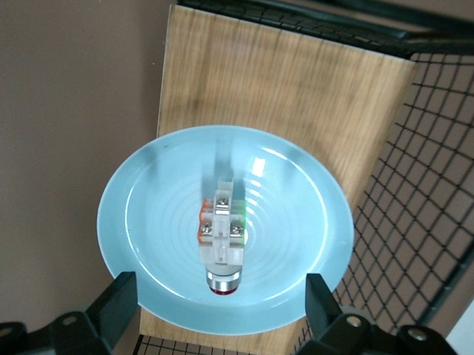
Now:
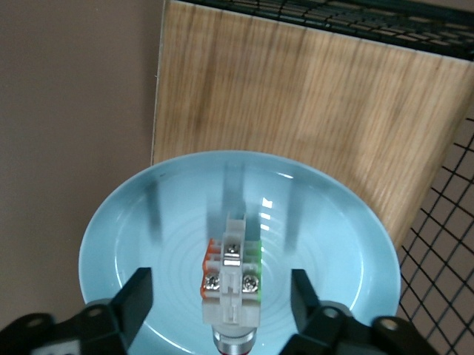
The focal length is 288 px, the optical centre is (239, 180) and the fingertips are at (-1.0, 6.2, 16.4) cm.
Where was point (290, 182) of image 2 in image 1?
[269, 152]
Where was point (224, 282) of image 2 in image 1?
[216, 228]
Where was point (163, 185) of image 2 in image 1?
[166, 155]
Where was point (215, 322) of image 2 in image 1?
[209, 261]
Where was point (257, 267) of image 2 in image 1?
[241, 217]
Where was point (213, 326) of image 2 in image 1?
[207, 267]
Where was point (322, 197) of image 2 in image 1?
[294, 165]
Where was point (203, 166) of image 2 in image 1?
[199, 139]
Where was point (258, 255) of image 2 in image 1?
[242, 209]
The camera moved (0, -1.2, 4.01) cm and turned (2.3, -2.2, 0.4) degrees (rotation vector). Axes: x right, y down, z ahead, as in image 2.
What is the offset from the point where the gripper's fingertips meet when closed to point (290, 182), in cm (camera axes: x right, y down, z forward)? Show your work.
Match in image 1: (269, 152)
Lens distortion: small
Without the rotation = (269, 152) rotated by (-2.3, 2.2, -0.4) degrees = (280, 163)
Shift in y = 163 − 182 = -19 px
Pixels from centre = 163 − 180 = -17 px
Depth = (focal length × move down − pixels from centre × move ahead) / shift = (288 × (-1.2) − (-17) × 4.01) / (-19) = (-345.6 − (-68.17)) / (-19) = -277.43 / (-19) = 14.6 cm
Right of the camera = (x − centre x) × depth / focal length = (290 − 239) × 14.6 / 288 = 2.6 cm
Down from the camera = (y − centre y) × depth / focal length = (182 − 180) × 14.6 / 288 = 0.1 cm
Offset = (right, down, depth) − fingertips = (2.6, 0.1, 14.6) − (-1.0, 6.2, 16.4) = (3.6, -6.1, -1.8) cm
Between the fingers? no
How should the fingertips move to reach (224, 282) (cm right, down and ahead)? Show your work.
Match in image 1: (216, 228)
Lens distortion: small
Without the rotation = (216, 228) rotated by (-2.3, 2.2, -0.4) degrees = (227, 240)
Shift in y = 240 − 282 = -42 px
Pixels from centre = 240 − 180 = 60 px
Depth = (focal length × move down − pixels from centre × move ahead) / shift = (288 × (-1.2) − 60 × 4.01) / (-42) = (-345.6 − 240.6) / (-42) = -586.2 / (-42) = 14.0 cm
Right of the camera = (x − centre x) × depth / focal length = (224 − 239) × 14.0 / 288 = -0.7 cm
Down from the camera = (y − centre y) × depth / focal length = (282 − 180) × 14.0 / 288 = 5.0 cm
Offset = (right, down, depth) − fingertips = (-0.7, 5.0, 14.0) − (-1.0, 6.2, 16.4) = (0.3, -1.2, -2.4) cm
Between the fingers? maybe
